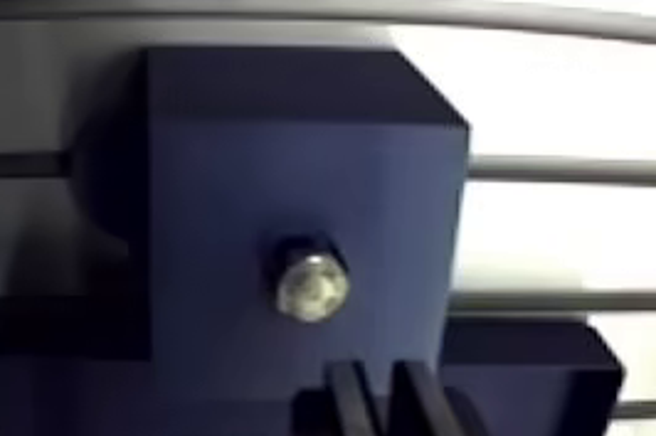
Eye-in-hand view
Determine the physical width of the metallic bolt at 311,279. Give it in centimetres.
1.8 cm.
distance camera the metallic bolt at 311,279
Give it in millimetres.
219 mm.
